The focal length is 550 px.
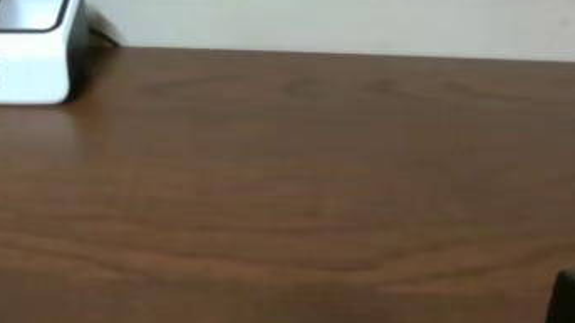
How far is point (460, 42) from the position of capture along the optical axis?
0.602 metres

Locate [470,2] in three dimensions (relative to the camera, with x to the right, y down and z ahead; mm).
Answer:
(193, -169, 576)

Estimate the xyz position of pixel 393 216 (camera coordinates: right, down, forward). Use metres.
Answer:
(0.072, 0.038, 0.382)

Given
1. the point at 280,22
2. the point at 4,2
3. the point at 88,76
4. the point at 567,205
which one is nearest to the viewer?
the point at 567,205

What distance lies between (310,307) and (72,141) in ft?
0.821

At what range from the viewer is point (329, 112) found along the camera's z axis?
19.62 inches

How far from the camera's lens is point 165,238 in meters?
0.352

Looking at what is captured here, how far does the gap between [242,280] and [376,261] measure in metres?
0.084

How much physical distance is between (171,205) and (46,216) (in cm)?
8.5

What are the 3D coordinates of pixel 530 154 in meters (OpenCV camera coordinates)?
(0.197, -0.006, 0.452)

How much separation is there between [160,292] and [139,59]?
33.3cm

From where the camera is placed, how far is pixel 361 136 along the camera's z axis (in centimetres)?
46.7

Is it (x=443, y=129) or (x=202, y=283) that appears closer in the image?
(x=202, y=283)

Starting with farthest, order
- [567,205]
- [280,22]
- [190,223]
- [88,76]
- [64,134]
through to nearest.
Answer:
1. [280,22]
2. [88,76]
3. [64,134]
4. [567,205]
5. [190,223]

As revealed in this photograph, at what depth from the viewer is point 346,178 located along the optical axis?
0.415 metres

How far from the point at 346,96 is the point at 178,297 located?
281 millimetres

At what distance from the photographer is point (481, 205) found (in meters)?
0.395

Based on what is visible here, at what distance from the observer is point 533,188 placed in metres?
0.415

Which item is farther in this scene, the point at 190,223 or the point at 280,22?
the point at 280,22

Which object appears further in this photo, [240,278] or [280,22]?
[280,22]

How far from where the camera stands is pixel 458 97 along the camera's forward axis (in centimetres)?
53.4

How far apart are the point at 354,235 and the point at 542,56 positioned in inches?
15.02

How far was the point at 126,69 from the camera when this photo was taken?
0.557 m
